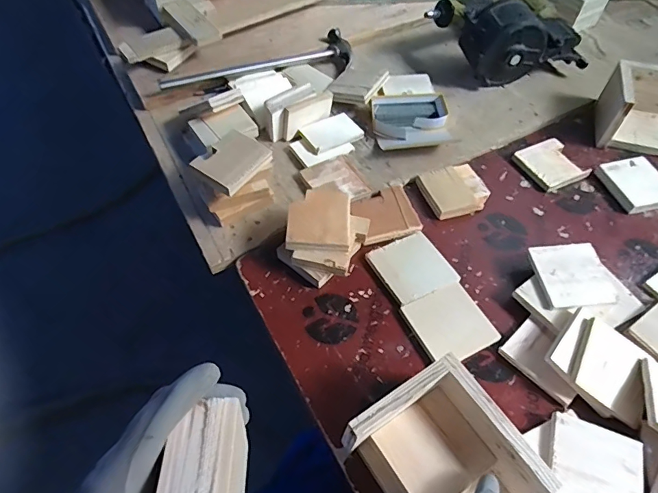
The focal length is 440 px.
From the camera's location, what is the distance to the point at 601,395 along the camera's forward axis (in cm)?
49.1

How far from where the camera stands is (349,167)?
69.4cm

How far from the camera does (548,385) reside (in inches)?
20.32

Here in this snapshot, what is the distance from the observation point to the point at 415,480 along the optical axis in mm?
423

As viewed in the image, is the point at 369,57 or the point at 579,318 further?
the point at 369,57

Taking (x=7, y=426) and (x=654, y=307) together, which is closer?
(x=654, y=307)

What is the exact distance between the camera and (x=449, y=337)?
0.546 meters

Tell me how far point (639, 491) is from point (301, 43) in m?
0.824

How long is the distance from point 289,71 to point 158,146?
10.48 inches

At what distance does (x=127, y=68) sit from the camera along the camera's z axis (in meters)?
0.797

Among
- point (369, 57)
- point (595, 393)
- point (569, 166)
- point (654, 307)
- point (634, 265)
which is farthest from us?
point (369, 57)

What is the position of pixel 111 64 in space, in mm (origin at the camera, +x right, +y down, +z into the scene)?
(-411, -345, 830)

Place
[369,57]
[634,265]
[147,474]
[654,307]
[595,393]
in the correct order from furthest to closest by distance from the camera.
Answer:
[369,57] → [634,265] → [654,307] → [595,393] → [147,474]

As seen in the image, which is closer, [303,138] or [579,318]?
[579,318]

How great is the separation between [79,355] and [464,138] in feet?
3.520

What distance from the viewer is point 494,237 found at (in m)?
0.642

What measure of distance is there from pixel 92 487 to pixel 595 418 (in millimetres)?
496

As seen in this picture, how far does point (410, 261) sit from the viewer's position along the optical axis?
23.75 inches

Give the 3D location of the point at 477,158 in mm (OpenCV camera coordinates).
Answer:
(243, -144, 730)

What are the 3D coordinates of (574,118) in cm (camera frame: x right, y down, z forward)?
(43.6, -22.7, 79.5)

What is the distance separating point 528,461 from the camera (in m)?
0.392

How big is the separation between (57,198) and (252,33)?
94.6 cm

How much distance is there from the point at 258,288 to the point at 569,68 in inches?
28.23
